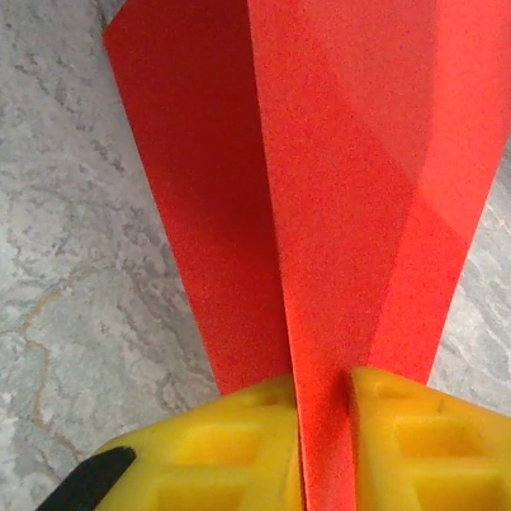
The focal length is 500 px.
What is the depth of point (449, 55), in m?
0.13
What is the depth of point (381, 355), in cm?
10.8
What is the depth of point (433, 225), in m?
0.12
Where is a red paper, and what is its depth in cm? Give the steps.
Pixel: (397, 17)
Endpoints: (124, 100), (476, 219)
Span in the image = √((476 - 124)² + (219 - 100)²) = 372 px
Real span ≈ 8.8 cm
Distance = focal length × real span / span in the image = 500 × 8.8 / 372 = 11.8 cm
